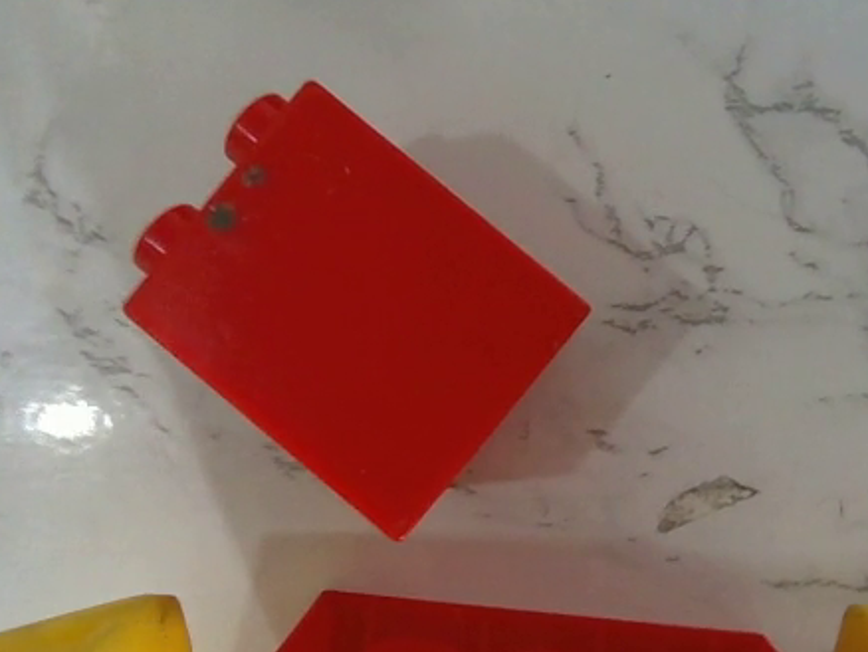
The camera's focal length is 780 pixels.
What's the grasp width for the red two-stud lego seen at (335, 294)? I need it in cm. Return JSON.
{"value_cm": 4}
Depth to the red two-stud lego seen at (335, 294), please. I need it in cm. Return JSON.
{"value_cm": 8}
